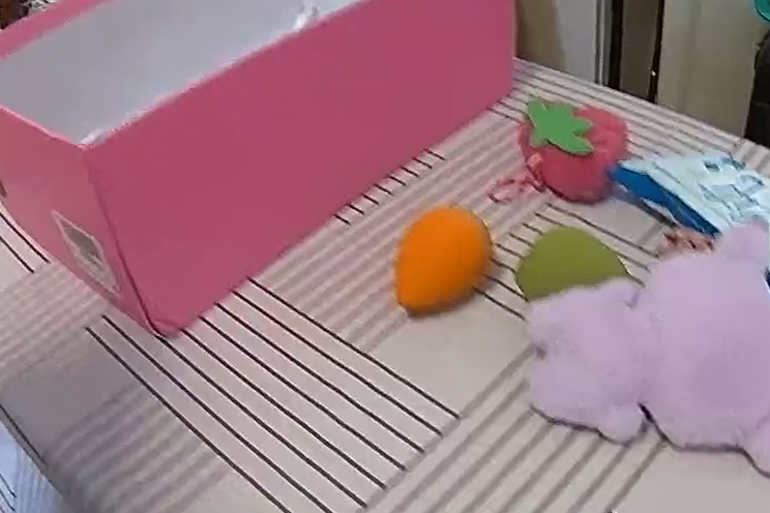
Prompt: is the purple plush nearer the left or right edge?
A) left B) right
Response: B

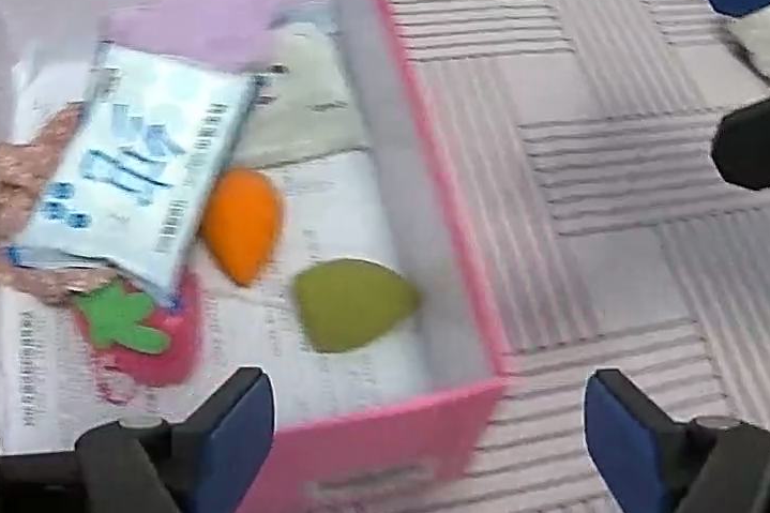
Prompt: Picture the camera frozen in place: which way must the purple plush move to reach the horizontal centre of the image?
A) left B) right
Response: B

